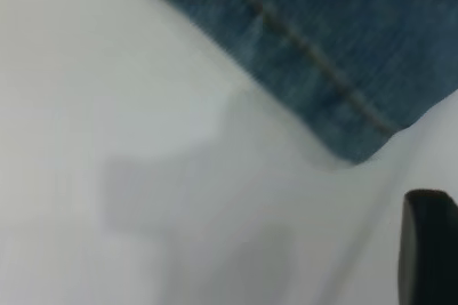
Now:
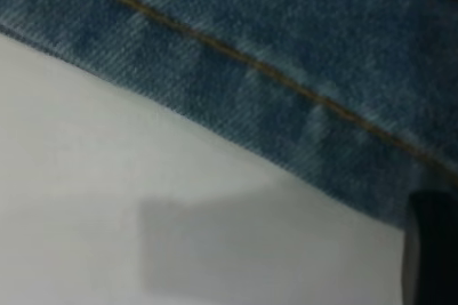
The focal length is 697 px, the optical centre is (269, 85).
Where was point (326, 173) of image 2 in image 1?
[254, 64]
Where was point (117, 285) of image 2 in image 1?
[78, 120]
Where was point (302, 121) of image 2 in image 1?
[247, 25]
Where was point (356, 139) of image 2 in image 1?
[281, 43]
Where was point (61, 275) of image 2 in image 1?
[37, 104]
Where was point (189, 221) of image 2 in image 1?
[146, 82]
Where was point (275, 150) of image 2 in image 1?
[224, 40]
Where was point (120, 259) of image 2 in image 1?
[87, 101]
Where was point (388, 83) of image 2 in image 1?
[309, 13]
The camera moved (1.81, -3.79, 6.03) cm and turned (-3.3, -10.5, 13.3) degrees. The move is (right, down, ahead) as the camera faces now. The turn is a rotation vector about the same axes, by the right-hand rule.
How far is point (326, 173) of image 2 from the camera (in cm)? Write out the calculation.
In image 1: (254, 64)
Lens distortion: small
Without the rotation = (254, 64) rotated by (3.3, 10.5, -13.3) degrees = (373, 13)
Shift in y = 13 − 173 = -160 px
Pixels from centre = 13 − 85 = -72 px
Depth = (focal length × move down − pixels from centre × move ahead) ÷ shift = (697 × (-3.79) − (-72) × 6.03) ÷ (-160) = (-2641.63 − (-434.16)) ÷ (-160) = -2207.47 ÷ (-160) = 13.8 cm
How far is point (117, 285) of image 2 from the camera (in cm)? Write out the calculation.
In image 1: (78, 120)
Lens distortion: small
Without the rotation = (78, 120) rotated by (3.3, 10.5, -13.3) degrees = (217, 107)
Shift in y = 107 − 285 = -178 px
Pixels from centre = 107 − 85 = 22 px
Depth = (focal length × move down − pixels from centre × move ahead) ÷ shift = (697 × (-3.79) − 22 × 6.03) ÷ (-178) = (-2641.63 − 132.66) ÷ (-178) = -2774.29 ÷ (-178) = 15.6 cm
